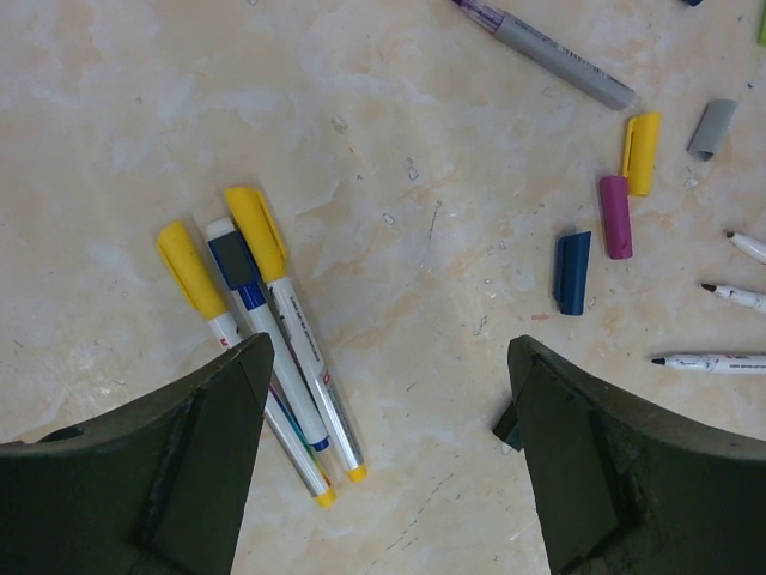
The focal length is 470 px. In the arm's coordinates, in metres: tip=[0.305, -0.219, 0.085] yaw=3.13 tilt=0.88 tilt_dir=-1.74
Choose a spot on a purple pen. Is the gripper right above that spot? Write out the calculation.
Purple pen: at (515, 32)
Spot straight below the gripper: (365, 328)
Error right in the image: about 0.067 m
Error up in the image: about 0.135 m
Image right, in the arm's axes = (cos(yaw), sin(yaw)) = (cos(3.13), sin(3.13)) = (-1.000, 0.012)
Image up, in the arm's axes = (-sin(yaw), cos(yaw)) = (-0.012, -1.000)
Move = error right * image right + error up * image up = 0.067 * (-1.000, 0.012) + 0.135 * (-0.012, -1.000) = (-0.069, -0.134) m
Target = tip + move = (0.305, -0.219) + (-0.069, -0.134) = (0.236, -0.353) m
Length of the move = sqrt((-0.069)^2 + (-0.134)^2) = 0.151 m
Lined up (within 0.02 m)? 0.151 >= 0.02, so no
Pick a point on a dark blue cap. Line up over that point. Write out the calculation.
Dark blue cap: at (572, 248)
Spot straight below the gripper: (365, 328)
Error right in the image: about 0.101 m
Error up in the image: about 0.037 m
Image right, in the arm's axes = (cos(yaw), sin(yaw)) = (cos(3.13), sin(3.13)) = (-1.000, 0.012)
Image up, in the arm's axes = (-sin(yaw), cos(yaw)) = (-0.012, -1.000)
Move = error right * image right + error up * image up = 0.101 * (-1.000, 0.012) + 0.037 * (-0.012, -1.000) = (-0.101, -0.036) m
Target = tip + move = (0.305, -0.219) + (-0.101, -0.036) = (0.204, -0.255) m
Length of the move = sqrt((-0.101)^2 + (-0.036)^2) = 0.107 m
Already lined up (within 0.02 m)? 0.107 >= 0.02, so no
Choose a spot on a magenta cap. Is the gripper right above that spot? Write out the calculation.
Magenta cap: at (615, 209)
Spot straight below the gripper: (365, 328)
Error right in the image: about 0.123 m
Error up in the image: about 0.056 m
Image right, in the arm's axes = (cos(yaw), sin(yaw)) = (cos(3.13), sin(3.13)) = (-1.000, 0.012)
Image up, in the arm's axes = (-sin(yaw), cos(yaw)) = (-0.012, -1.000)
Move = error right * image right + error up * image up = 0.123 * (-1.000, 0.012) + 0.056 * (-0.012, -1.000) = (-0.124, -0.055) m
Target = tip + move = (0.305, -0.219) + (-0.124, -0.055) = (0.181, -0.274) m
Length of the move = sqrt((-0.124)^2 + (-0.055)^2) = 0.136 m
Lined up (within 0.02 m)? 0.136 >= 0.02, so no
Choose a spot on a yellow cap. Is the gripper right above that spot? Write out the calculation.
Yellow cap: at (176, 248)
Spot straight below the gripper: (365, 328)
Error right in the image: about -0.079 m
Error up in the image: about 0.035 m
Image right, in the arm's axes = (cos(yaw), sin(yaw)) = (cos(3.13), sin(3.13)) = (-1.000, 0.012)
Image up, in the arm's axes = (-sin(yaw), cos(yaw)) = (-0.012, -1.000)
Move = error right * image right + error up * image up = -0.079 * (-1.000, 0.012) + 0.035 * (-0.012, -1.000) = (0.079, -0.036) m
Target = tip + move = (0.305, -0.219) + (0.079, -0.036) = (0.384, -0.255) m
Length of the move = sqrt(0.079^2 + (-0.036)^2) = 0.087 m
Lined up (within 0.02 m)? 0.087 >= 0.02, so no
